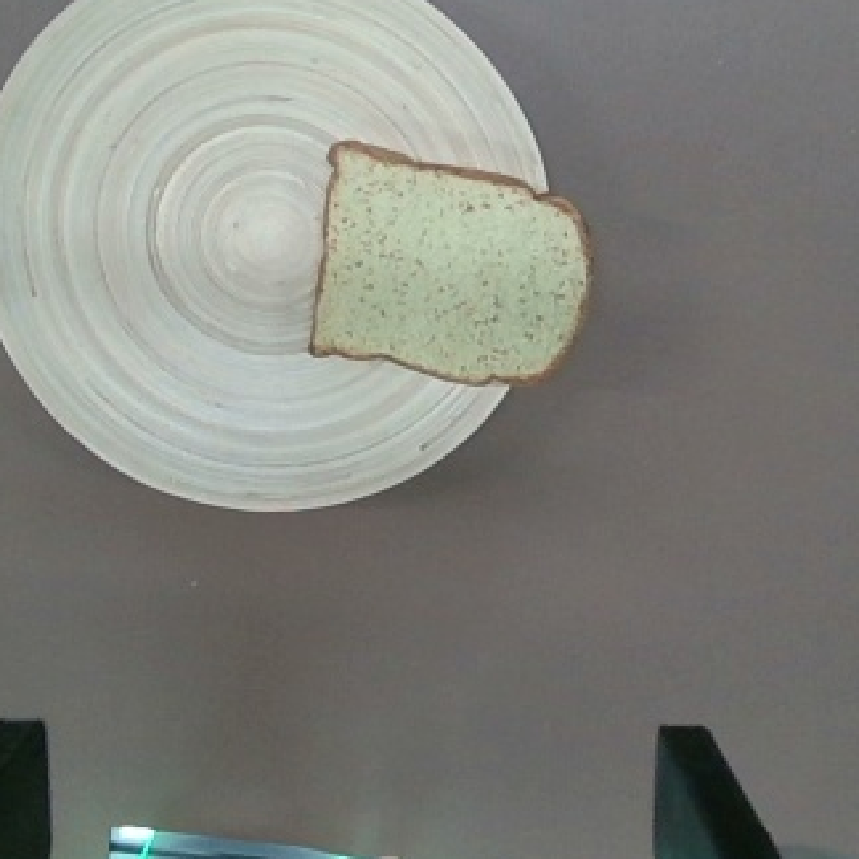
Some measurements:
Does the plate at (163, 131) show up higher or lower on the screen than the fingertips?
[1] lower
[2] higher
[2]
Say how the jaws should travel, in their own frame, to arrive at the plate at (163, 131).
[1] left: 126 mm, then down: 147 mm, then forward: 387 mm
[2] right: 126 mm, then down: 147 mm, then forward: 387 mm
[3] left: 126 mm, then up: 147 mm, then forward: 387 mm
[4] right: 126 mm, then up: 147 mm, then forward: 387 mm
[3]
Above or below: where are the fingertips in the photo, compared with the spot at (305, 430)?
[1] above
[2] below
[2]
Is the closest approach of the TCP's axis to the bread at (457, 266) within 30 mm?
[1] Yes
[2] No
[2]
